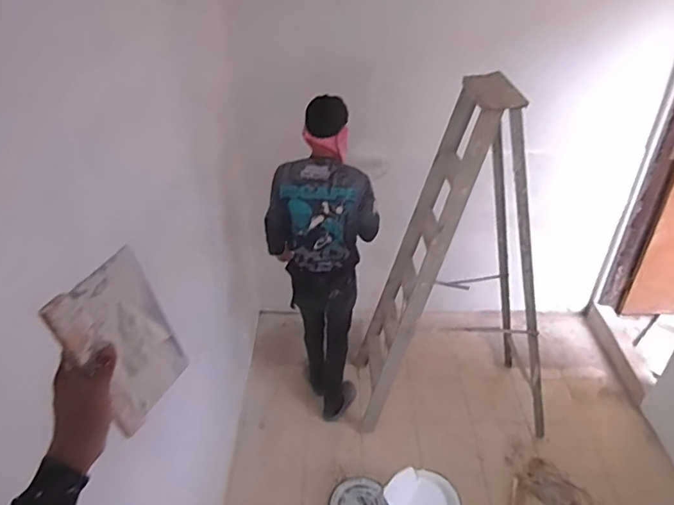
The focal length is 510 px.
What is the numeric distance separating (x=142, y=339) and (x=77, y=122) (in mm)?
1013

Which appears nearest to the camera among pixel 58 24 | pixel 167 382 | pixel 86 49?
pixel 167 382

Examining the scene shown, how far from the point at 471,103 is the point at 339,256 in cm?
92.6

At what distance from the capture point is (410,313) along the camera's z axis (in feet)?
8.16

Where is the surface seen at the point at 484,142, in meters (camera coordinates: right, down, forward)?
(0.585, -0.437, 2.069)

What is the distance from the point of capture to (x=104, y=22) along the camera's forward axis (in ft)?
5.28

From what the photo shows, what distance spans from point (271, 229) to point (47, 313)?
82.81 inches

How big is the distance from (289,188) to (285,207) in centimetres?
12.3

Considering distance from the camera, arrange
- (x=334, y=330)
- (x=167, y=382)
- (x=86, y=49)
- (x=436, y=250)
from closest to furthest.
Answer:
(x=167, y=382) → (x=86, y=49) → (x=436, y=250) → (x=334, y=330)

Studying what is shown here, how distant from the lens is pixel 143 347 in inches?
23.31

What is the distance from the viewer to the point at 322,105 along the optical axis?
2.37 m

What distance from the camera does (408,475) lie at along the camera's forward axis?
8.113ft

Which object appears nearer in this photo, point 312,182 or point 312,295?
point 312,182

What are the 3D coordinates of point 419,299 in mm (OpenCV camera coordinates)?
(400, 230, 2528)

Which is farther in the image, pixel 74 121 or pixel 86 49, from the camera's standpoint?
pixel 86 49

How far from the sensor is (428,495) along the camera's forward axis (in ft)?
7.87

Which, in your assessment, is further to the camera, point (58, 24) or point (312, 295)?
point (312, 295)

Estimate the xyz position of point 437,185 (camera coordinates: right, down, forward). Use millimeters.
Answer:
(493, -331, 2559)

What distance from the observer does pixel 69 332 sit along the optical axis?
1.646 ft

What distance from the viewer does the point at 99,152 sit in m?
1.49

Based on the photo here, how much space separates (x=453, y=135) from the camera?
7.831 feet

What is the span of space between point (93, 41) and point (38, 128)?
1.983ft

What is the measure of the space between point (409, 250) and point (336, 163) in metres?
0.73
